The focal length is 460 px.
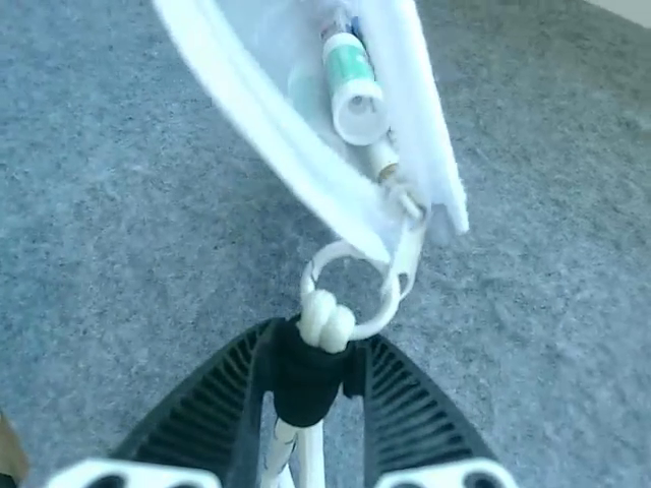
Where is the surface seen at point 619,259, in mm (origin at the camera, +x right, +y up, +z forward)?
(154, -8, 253)

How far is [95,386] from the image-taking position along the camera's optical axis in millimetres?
202

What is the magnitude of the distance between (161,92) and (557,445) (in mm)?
309

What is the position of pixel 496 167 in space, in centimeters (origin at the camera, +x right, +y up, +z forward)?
(9.9, 4.8, 28.8)

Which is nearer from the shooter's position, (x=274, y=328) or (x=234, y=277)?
(x=274, y=328)

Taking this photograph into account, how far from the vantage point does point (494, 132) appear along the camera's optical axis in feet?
1.002

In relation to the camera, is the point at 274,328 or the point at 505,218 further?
the point at 505,218

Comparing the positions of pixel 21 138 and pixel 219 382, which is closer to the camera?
pixel 219 382

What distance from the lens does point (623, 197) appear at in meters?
0.278

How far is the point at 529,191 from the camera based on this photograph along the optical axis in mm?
277

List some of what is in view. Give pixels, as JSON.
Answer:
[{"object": "pull cord", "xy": [326, 322]}, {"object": "green-banded white tube", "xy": [351, 76]}]

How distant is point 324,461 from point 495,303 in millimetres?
113

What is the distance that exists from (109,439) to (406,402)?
0.154 metres

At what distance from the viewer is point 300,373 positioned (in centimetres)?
11.3

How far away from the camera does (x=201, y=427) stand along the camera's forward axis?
0.275ft

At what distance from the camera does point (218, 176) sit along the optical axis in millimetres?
275

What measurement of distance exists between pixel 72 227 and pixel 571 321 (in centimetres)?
26.5

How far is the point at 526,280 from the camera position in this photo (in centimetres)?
24.3
